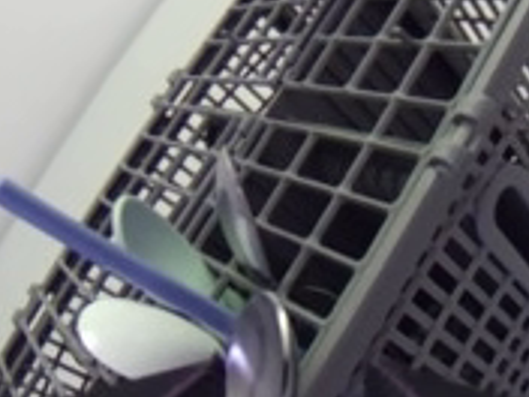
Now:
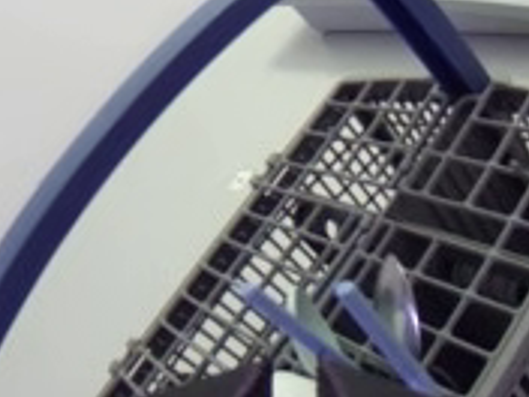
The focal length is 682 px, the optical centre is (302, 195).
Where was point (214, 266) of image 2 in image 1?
[110, 196]
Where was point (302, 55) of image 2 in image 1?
out of view
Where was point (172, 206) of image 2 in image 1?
hidden
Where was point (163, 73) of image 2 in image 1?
out of view
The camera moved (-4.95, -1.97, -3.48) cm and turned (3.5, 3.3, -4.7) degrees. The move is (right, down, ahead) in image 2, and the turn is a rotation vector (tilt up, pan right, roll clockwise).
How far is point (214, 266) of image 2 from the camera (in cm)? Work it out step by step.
Same point in image 1: (110, 196)
Lens distortion: small
With the camera's turn undone = (110, 196) rotated by (-3.5, -3.3, 4.7) degrees = (65, 220)
Parallax in x = 65 - 214 = -149 px
Pixels from centre = 65 - 302 = -237 px
Depth = (focal length · move right - pixels from centre · move ahead) / parallax = (682 · (-4.95) - (-237) · (-3.48)) / (-149) = (-3375.9 - 824.76) / (-149) = -4200.66 / (-149) = 28.2 cm
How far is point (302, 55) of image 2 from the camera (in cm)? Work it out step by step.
Same point in image 1: out of view, so can't triangulate
Estimated depth ≈ 61.2 cm
